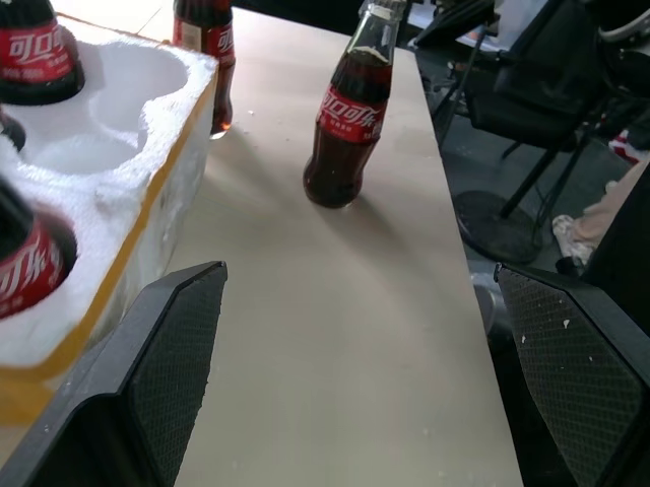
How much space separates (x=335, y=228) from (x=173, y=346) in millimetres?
268

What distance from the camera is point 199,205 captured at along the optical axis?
0.309 metres

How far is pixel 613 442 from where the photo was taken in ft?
0.205

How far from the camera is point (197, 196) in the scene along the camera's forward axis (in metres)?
0.312

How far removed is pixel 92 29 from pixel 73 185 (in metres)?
0.158

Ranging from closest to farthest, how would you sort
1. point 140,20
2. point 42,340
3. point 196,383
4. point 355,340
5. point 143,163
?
point 196,383
point 42,340
point 143,163
point 355,340
point 140,20

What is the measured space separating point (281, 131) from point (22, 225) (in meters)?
0.282

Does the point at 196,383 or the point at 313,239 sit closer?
the point at 196,383

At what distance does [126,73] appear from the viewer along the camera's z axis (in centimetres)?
26.4

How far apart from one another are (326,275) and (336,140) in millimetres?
108

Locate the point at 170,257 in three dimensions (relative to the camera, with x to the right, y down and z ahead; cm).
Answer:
(-10.4, 0.8, 26.8)

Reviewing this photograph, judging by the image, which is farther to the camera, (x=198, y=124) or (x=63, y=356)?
(x=198, y=124)

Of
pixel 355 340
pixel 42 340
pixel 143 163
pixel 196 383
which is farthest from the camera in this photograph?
pixel 355 340

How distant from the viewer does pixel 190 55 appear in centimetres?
27.4

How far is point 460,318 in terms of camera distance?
306 mm

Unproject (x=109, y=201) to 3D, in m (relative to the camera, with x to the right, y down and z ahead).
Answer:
(-0.095, -0.019, 0.176)

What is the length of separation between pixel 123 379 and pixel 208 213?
0.261 m

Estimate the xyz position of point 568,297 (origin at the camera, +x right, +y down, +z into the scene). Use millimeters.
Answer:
(44, 10, 73)

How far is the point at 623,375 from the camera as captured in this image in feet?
0.201

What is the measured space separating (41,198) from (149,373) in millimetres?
150

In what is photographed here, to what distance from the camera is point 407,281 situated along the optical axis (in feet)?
1.038

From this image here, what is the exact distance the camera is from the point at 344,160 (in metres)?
0.331

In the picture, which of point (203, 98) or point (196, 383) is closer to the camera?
point (196, 383)
